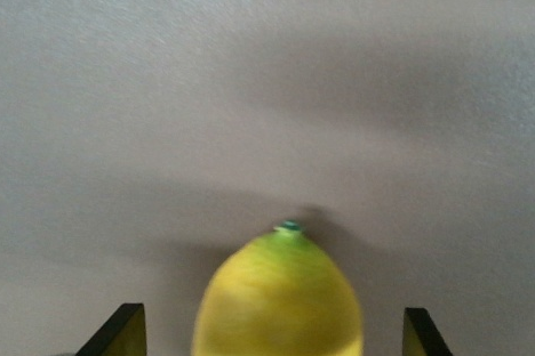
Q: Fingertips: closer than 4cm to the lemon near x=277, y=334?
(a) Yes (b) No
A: (a)
